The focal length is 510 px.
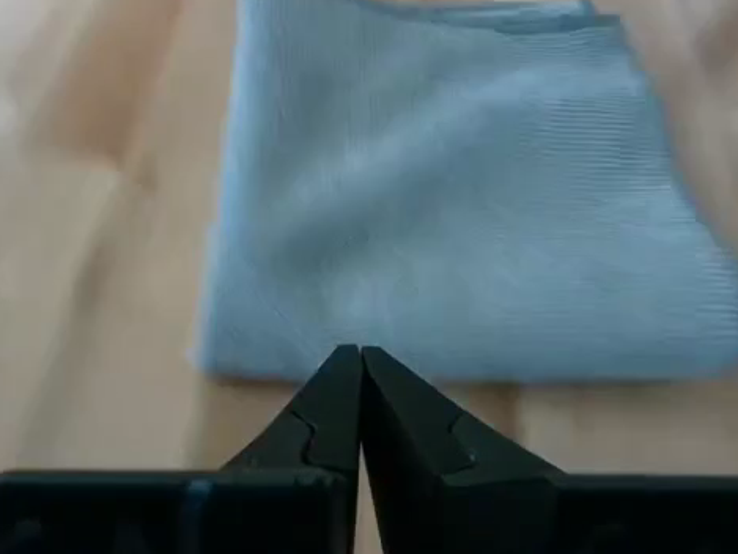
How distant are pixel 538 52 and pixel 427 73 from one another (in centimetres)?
4.7

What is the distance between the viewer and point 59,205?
0.505ft

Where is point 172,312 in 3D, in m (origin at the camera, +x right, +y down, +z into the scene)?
(-0.057, 0.010, 0.143)

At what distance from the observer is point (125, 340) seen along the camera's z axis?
0.137m

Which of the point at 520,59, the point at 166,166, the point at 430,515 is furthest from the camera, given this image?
the point at 520,59

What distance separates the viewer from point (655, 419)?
0.496ft

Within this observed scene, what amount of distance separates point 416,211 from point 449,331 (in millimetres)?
41

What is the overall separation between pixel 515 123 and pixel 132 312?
142mm

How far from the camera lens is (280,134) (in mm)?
173

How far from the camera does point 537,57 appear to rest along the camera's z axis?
204 millimetres

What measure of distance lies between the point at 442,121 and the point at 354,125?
31mm

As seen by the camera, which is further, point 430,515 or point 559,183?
point 559,183

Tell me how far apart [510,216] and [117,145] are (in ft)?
0.441

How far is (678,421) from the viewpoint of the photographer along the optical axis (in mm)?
152

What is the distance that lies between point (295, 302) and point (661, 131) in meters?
0.147

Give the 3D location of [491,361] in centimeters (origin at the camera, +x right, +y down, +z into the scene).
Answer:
(3.4, 2.4, 14.6)

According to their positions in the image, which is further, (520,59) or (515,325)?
(520,59)

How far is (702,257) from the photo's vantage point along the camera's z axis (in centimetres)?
16.5

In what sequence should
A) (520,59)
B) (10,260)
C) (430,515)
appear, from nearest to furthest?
(430,515) → (10,260) → (520,59)

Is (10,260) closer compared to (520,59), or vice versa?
(10,260)

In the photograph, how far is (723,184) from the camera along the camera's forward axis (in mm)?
200

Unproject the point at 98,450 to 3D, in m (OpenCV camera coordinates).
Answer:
(-0.069, 0.044, 0.123)

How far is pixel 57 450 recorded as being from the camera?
12.1 cm
